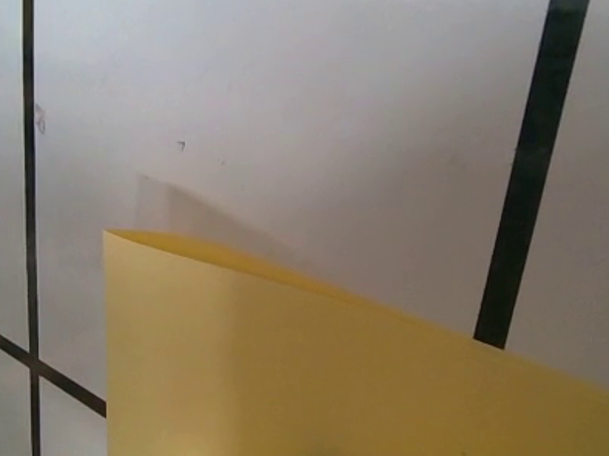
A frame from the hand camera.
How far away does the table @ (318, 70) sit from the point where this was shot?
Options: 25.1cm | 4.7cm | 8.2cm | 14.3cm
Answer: 8.2cm
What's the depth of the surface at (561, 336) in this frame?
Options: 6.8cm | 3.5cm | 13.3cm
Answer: 6.8cm
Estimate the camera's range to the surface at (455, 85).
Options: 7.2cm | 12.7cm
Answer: 7.2cm
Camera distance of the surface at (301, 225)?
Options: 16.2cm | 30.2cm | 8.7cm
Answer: 8.7cm
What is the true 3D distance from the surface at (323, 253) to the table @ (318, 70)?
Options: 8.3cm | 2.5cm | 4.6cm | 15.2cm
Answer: 2.5cm
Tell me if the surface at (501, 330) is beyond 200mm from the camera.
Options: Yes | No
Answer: No
